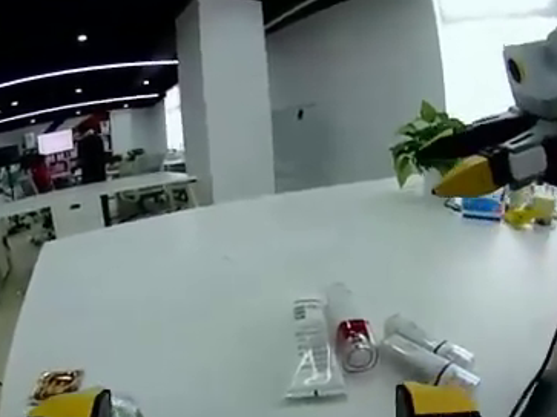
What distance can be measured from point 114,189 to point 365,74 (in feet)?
8.36

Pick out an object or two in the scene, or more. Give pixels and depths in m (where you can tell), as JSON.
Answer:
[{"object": "pillar", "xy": [223, 100], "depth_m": 2.877}, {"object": "white table", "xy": [204, 299], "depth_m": 0.489}, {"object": "potted plant", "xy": [419, 140]}]

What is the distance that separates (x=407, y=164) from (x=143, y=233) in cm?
100.5

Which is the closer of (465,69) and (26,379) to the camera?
(26,379)

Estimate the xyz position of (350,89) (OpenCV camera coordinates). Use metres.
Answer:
(0.752, -1.230, 3.139)

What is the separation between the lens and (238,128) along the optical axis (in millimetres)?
3011

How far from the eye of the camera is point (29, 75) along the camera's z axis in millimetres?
3531

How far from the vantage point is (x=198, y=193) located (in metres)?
3.19

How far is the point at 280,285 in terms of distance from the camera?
1.746 ft

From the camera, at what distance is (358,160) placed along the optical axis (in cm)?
321.1

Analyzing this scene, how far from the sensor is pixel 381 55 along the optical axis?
2.77 metres

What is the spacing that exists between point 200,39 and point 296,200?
222.7cm

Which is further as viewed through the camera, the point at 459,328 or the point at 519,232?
the point at 519,232

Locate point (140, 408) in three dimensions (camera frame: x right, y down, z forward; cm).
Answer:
(-13.4, 19.5, 25.4)

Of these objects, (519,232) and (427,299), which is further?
(519,232)

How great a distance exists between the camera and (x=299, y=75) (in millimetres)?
3651

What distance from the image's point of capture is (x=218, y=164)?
2951mm

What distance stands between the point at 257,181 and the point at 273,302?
2767mm
